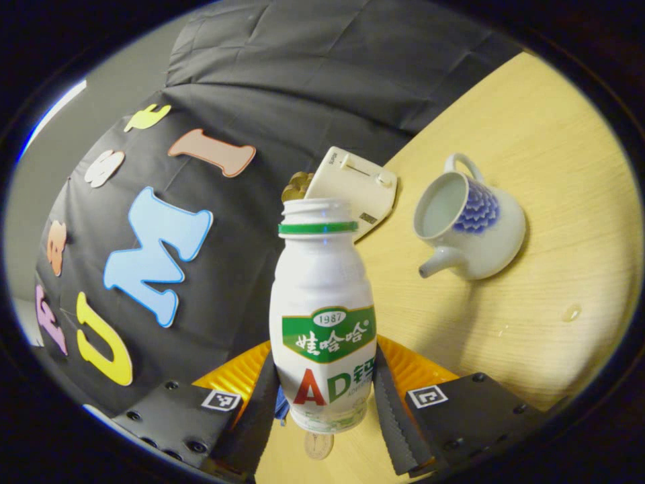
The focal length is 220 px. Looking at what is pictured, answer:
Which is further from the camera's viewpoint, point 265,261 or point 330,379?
point 265,261

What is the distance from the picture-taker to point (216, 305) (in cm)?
45.8

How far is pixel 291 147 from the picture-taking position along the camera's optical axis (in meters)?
0.600

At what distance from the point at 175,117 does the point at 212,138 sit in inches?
10.01

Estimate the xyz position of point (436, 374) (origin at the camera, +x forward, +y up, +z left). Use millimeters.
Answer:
(77, -75, -58)

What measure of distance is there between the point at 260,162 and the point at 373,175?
0.363 metres

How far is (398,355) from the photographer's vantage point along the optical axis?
0.102 metres

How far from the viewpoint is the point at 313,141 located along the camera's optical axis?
1.912 feet

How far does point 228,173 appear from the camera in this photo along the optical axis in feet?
1.777

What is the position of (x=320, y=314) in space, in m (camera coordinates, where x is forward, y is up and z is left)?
(0.085, -0.035, 0.001)

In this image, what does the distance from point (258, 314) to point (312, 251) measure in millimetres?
464

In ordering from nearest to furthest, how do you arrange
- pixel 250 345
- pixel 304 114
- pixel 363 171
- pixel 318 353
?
1. pixel 318 353
2. pixel 363 171
3. pixel 250 345
4. pixel 304 114

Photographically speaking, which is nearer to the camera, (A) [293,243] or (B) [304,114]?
(A) [293,243]

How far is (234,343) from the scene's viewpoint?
17.66 inches

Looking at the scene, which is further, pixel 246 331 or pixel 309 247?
pixel 246 331

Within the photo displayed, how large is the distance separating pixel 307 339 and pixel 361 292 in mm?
35

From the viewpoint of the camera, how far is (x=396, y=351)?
10.7cm

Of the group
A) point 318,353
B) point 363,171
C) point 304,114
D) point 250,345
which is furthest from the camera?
point 304,114

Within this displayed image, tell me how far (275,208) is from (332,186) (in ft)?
0.780

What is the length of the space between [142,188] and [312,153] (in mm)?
541

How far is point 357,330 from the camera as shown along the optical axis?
91mm

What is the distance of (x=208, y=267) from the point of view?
1.546 ft

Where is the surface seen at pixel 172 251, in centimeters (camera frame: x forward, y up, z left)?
(44.9, -2.6, 38.0)
